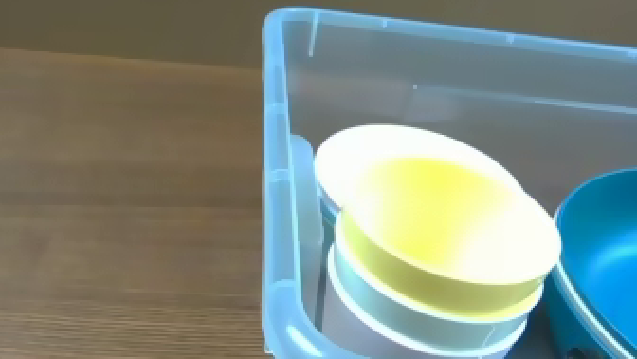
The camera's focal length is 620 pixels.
| greater camera distance (the surface at (38, 340), the surface at (529, 42)) | surface at (529, 42) |
| depth of the surface at (340, 67) (centimetres) | 38 |
| further back: the surface at (80, 200) or the surface at (330, 217) | surface at (80, 200) |
| more distant of the surface at (582, 170) / the surface at (220, 352) | surface at (582, 170) |
